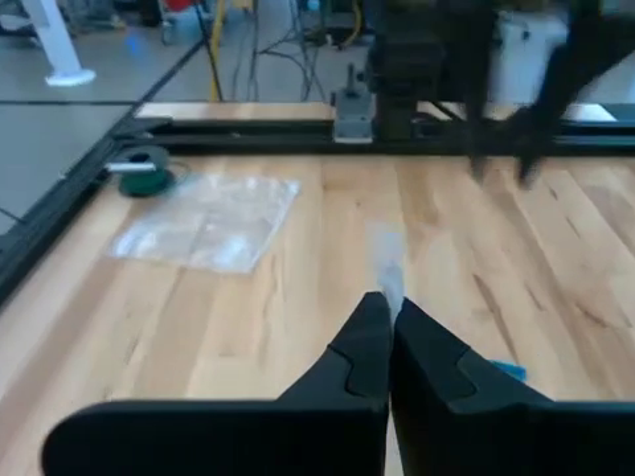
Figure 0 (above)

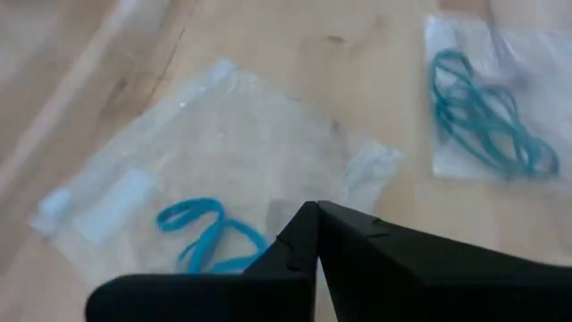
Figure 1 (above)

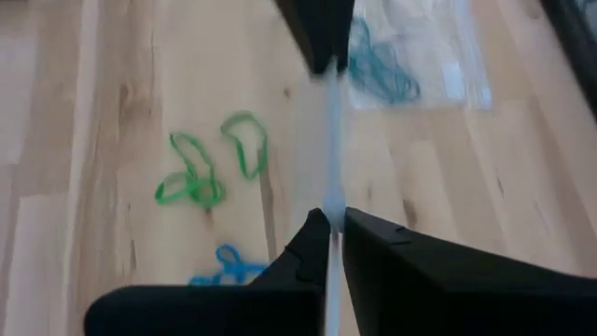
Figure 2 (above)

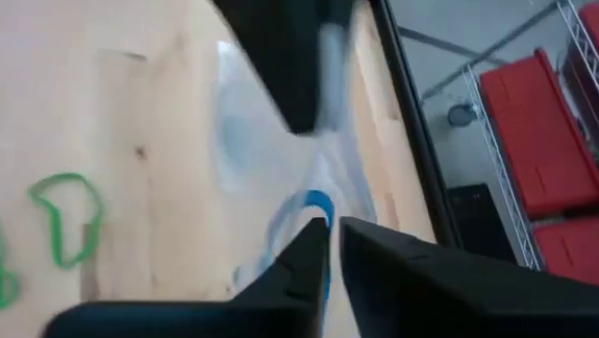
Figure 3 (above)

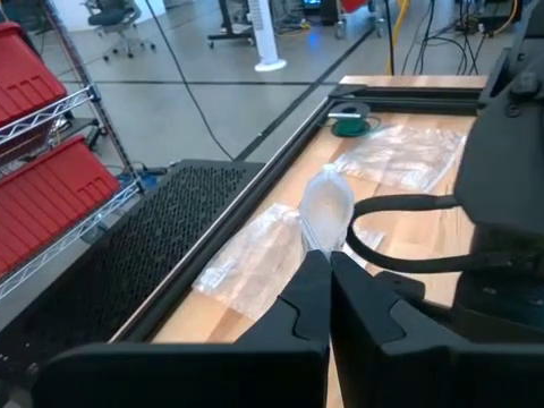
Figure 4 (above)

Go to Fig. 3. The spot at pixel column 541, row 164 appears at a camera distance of 109 centimeters.
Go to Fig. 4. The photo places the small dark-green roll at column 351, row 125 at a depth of 60 centimeters.
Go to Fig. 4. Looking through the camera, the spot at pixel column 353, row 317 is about 7 centimeters away.
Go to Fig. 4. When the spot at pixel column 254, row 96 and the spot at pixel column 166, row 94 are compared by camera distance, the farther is the spot at pixel column 166, row 94.
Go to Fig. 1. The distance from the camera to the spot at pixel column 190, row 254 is 17 centimeters.
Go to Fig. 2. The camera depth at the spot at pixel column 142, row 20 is 34 centimeters.
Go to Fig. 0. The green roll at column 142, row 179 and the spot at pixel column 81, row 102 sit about 259 centimeters from each other.
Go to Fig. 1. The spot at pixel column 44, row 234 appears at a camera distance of 18 centimeters.
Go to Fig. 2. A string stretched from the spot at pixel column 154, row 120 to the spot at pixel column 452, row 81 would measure 32 centimeters.
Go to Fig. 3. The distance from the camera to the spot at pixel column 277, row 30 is 9 centimeters.
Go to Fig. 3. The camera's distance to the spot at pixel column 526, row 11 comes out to 283 centimeters.
